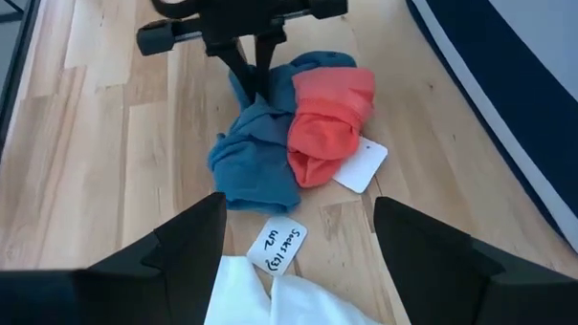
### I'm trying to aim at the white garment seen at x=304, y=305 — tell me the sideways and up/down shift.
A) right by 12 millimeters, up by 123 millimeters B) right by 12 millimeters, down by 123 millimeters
B

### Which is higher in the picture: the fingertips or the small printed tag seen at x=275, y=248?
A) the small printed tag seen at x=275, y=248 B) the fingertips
B

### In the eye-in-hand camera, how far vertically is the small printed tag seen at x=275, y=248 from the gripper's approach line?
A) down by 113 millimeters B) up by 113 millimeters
A

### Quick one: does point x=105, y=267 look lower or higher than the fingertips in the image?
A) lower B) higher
A

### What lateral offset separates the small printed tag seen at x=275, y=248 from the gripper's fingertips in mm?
left by 10 millimeters

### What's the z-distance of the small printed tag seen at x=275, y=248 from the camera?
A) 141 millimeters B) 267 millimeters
B

